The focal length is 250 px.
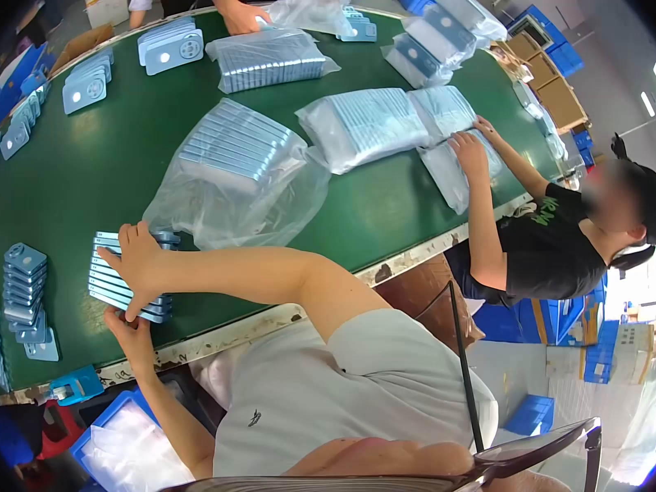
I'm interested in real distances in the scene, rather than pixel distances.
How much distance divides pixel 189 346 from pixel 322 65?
705 mm

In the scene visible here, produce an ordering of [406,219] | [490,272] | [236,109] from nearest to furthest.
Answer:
1. [236,109]
2. [490,272]
3. [406,219]

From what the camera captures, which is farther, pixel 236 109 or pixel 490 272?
pixel 490 272

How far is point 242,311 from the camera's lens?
0.43 m

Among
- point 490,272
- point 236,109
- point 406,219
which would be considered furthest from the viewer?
point 406,219

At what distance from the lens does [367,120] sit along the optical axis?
49.6 cm

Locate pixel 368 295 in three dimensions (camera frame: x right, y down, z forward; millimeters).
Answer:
(47, 57, 282)

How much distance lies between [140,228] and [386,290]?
1.04 m

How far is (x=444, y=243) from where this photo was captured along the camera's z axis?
599mm

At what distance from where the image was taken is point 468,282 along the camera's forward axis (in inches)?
29.08

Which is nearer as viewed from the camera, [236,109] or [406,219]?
[236,109]

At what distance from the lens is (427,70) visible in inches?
23.65

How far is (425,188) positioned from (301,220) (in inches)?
14.11

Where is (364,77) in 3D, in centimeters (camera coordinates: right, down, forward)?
(11.0, -52.3, 65.2)

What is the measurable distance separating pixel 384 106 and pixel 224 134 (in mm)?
367

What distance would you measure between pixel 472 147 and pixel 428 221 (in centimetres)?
22.1

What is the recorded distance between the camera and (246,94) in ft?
1.71

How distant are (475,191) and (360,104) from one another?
0.32 m

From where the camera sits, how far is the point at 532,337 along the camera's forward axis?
89.3 centimetres

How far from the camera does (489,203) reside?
0.48 meters

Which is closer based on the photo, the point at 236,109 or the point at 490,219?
the point at 236,109

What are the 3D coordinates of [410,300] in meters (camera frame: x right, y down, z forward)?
(0.341, 0.224, 0.985)

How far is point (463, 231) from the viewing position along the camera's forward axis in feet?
2.12
